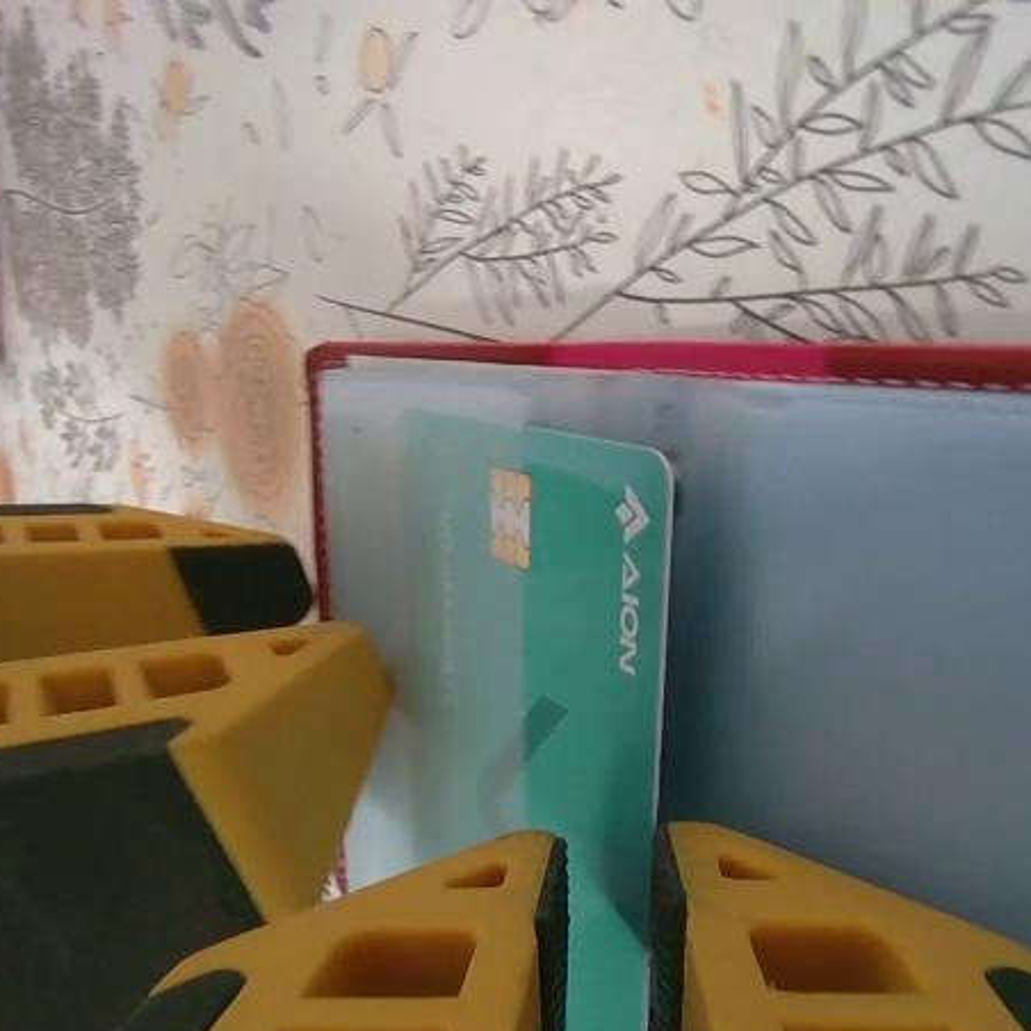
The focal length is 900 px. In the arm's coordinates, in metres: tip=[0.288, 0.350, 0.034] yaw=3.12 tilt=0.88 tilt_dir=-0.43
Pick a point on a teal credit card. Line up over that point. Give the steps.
Teal credit card: pixel (530, 683)
Going straight down, the gripper lands at: (622, 868)
Offset right in the image: about -0.015 m
Offset up in the image: about 0.017 m
Image right, in the arm's axes = (cos(yaw), sin(yaw)) = (cos(3.12), sin(3.12)) = (-1.000, 0.022)
Image up, in the arm's axes = (-sin(yaw), cos(yaw)) = (-0.022, -1.000)
Move = offset right * image right + offset up * image up = -0.015 * (-1.000, 0.022) + 0.017 * (-0.022, -1.000) = (0.015, -0.017) m
New position = tip + move = (0.288, 0.350) + (0.015, -0.017) = (0.303, 0.333) m
Distance to move = sqrt(0.015^2 + (-0.017)^2) = 0.023 m
Lined up to begin with (within 0.02 m)? 0.023 >= 0.02, so no
